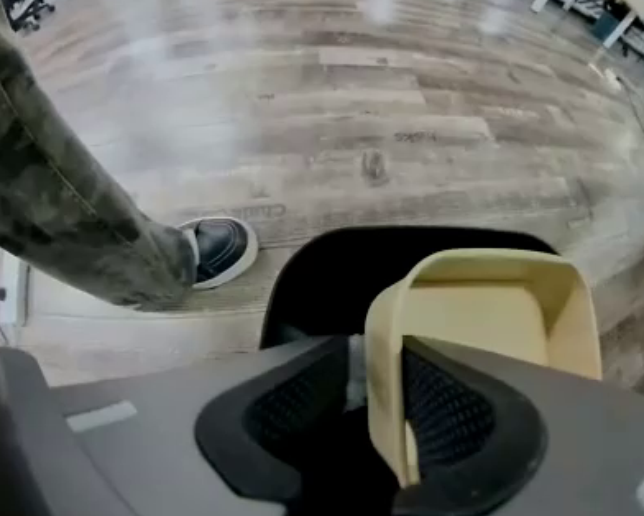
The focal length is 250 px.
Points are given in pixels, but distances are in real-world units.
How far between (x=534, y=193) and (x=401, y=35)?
67.4 cm

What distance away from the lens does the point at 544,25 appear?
744mm

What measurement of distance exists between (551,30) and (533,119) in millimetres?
1294

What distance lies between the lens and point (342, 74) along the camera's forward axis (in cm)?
53.6

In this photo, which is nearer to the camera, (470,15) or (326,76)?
(326,76)

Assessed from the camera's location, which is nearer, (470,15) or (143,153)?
(143,153)

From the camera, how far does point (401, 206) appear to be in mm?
445

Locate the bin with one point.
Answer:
(321, 280)

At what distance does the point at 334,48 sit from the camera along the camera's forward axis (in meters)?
0.567

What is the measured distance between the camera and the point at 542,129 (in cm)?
50.3

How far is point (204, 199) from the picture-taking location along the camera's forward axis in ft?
1.491

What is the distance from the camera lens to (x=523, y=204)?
44.2 cm

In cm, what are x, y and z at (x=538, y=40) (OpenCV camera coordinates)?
(110.0, -110.8, 67.0)

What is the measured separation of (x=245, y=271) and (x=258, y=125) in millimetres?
316

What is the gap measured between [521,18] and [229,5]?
63.22 inches

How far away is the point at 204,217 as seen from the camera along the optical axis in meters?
0.446

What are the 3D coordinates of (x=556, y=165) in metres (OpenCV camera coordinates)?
(0.646, -0.236, 0.469)

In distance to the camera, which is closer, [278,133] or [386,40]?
[278,133]
